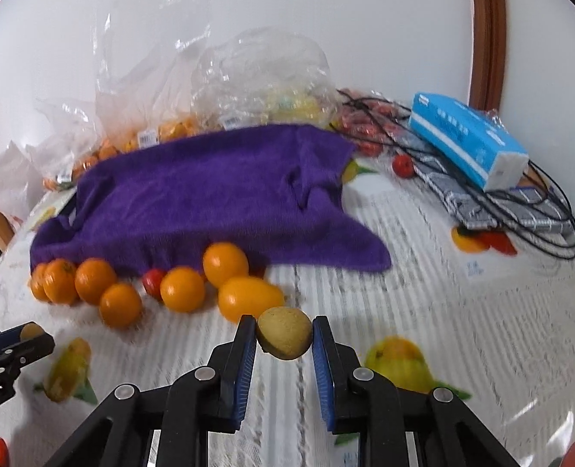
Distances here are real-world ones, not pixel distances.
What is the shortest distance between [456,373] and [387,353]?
5.0cm

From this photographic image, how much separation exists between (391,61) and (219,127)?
0.35 metres

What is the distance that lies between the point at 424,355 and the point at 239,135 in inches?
12.86

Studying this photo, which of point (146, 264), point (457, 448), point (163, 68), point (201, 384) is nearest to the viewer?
point (457, 448)

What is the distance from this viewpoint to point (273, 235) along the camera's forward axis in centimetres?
18.9

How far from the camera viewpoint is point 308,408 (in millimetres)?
123

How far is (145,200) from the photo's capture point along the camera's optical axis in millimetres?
293

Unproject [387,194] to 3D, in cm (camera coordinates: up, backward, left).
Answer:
(4.1, -25.6, -10.1)

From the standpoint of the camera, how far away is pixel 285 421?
0.387 ft

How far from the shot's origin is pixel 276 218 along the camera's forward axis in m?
0.19

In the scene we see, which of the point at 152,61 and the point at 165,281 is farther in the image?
the point at 152,61

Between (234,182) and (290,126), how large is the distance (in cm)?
10.8

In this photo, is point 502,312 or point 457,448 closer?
point 457,448

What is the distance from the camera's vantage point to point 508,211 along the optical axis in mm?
207

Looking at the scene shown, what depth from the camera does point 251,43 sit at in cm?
24.4

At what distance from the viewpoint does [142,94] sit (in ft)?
1.04

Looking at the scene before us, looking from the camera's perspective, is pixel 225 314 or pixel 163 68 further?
pixel 163 68

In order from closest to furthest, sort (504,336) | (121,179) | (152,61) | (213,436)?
(213,436) < (504,336) < (152,61) < (121,179)

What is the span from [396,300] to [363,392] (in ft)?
0.40

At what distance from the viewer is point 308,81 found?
11.26 inches

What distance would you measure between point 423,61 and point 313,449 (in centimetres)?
60.5

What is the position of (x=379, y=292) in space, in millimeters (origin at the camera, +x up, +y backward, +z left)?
(-41, -178, -65)

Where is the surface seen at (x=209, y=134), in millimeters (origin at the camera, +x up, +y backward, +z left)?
(140, -340, 107)
